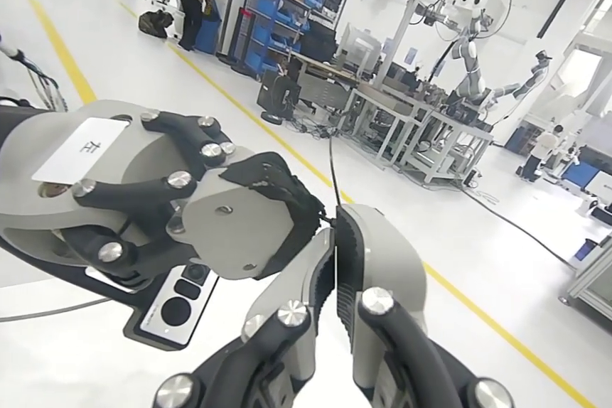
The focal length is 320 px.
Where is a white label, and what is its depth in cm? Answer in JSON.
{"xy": [77, 149], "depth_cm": 13.0}
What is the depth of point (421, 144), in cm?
405.0
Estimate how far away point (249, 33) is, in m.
4.668
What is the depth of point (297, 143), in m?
3.371
